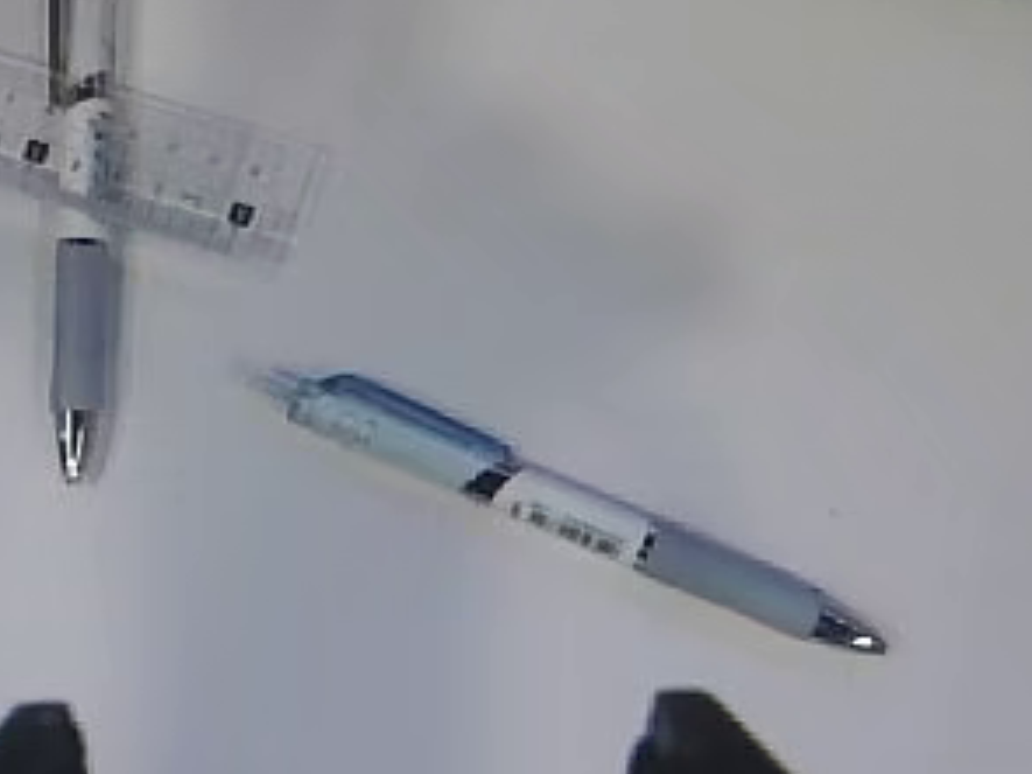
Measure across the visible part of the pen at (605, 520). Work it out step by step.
Physical size: about 14.7 cm
Opposite edges: (267, 372), (882, 642)
Size in pixels = sqrt((882 - 267)^2 + (642 - 372)^2) = 672 px
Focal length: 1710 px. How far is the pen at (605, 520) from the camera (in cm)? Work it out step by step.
Distance from the camera = focal length * physical size / size in pixels = 1710 * 14.7 / 672 = 37.4 cm
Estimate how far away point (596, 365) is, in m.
0.388
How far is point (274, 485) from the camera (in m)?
0.386
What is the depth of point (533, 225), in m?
0.396
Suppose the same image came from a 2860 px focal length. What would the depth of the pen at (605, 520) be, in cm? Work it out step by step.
Distance from the camera = focal length * physical size / size in pixels = 2860 * 14.7 / 672 = 62.6 cm
